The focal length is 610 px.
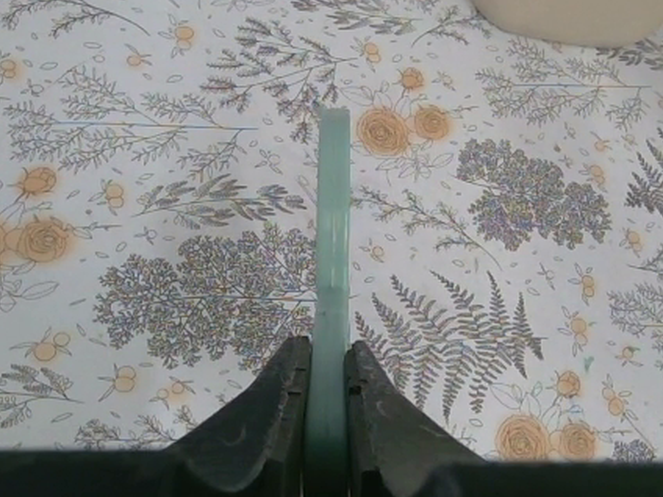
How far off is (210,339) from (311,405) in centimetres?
24.7

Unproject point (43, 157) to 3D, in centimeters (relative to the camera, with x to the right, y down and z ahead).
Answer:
(-17.9, -5.7, 38.0)

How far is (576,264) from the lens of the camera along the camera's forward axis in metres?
0.451

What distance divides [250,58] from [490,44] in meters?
0.199

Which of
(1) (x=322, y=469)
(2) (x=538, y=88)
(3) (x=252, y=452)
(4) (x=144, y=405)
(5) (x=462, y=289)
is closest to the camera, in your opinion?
(3) (x=252, y=452)

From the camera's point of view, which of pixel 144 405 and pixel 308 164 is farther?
pixel 308 164

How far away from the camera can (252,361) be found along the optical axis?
0.369m

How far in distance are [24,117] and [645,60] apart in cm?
50.3

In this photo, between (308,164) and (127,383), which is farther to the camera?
(308,164)

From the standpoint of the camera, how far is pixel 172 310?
0.368 metres

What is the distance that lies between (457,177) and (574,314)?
131mm

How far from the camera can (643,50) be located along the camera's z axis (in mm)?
544

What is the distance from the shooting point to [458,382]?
0.397 meters

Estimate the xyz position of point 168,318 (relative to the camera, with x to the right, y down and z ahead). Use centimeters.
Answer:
(-9.8, 4.2, 36.6)

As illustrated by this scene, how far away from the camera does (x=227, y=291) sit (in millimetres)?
380

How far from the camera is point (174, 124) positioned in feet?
1.343

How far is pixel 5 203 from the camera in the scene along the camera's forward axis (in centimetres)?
36.5

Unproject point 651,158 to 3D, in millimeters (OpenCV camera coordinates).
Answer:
(265, -74, 504)

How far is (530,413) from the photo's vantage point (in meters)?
0.402

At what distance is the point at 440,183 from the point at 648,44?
0.268 meters

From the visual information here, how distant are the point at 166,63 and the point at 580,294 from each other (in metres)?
0.337

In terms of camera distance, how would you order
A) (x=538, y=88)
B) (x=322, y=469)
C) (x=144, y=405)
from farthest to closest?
(x=538, y=88)
(x=144, y=405)
(x=322, y=469)
